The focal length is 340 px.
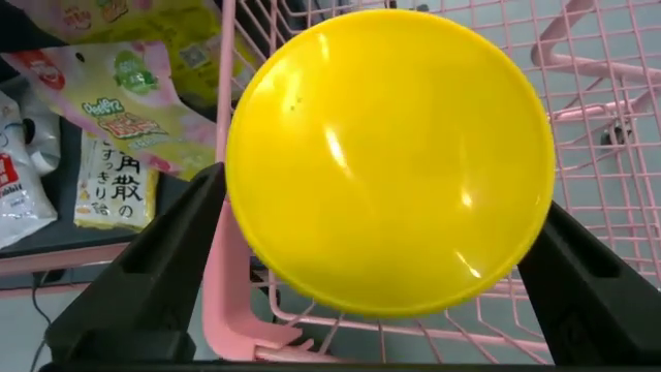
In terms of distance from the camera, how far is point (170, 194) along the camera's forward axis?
0.456 meters

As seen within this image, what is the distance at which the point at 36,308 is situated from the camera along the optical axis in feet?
3.569

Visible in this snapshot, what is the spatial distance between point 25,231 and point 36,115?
17.9 cm

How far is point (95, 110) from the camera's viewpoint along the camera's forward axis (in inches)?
12.04

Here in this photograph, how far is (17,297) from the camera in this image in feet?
3.694

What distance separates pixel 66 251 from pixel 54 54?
0.338 meters

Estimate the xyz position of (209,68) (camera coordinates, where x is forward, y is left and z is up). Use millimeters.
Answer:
(385, 136, 140)

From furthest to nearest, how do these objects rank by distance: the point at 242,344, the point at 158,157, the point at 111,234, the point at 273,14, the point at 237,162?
the point at 111,234 → the point at 158,157 → the point at 273,14 → the point at 242,344 → the point at 237,162

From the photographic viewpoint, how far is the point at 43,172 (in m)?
0.499

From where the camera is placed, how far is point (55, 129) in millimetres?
526

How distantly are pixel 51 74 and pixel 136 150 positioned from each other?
0.097m

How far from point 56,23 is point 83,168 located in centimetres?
21.5

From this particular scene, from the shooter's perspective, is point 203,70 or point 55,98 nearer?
point 55,98

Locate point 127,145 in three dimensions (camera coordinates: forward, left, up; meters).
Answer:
(0.356, 0.212, 0.048)

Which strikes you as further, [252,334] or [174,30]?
[174,30]

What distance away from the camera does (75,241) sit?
0.485 metres

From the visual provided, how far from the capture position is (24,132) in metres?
0.501

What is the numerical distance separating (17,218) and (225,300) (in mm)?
520

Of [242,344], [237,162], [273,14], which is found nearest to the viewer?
[237,162]

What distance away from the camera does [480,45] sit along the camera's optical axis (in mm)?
71

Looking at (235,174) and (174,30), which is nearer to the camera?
(235,174)

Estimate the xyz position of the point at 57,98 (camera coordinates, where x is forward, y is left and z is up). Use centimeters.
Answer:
(31.5, 25.5, 8.7)
